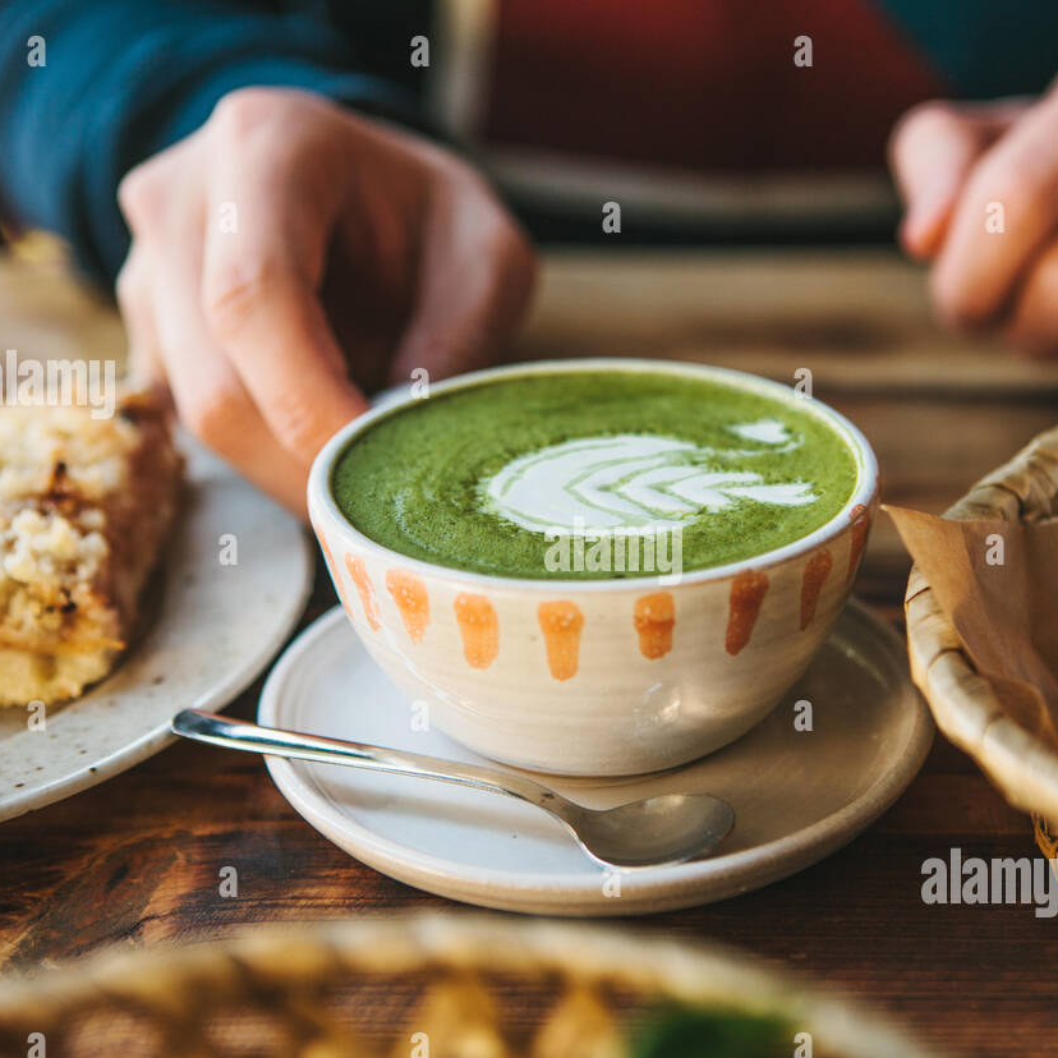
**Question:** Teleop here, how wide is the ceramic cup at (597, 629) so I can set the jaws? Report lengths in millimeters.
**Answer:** around 100 mm

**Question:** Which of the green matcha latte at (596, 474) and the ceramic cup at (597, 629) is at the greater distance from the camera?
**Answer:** the green matcha latte

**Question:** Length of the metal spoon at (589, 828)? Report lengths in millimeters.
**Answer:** around 117 mm

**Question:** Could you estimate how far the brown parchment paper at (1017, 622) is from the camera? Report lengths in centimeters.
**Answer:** around 34.9 cm

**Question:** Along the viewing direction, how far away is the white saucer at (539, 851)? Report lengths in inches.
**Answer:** around 12.6 in

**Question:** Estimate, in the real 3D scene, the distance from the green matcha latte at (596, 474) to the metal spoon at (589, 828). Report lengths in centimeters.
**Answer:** around 9.4 cm

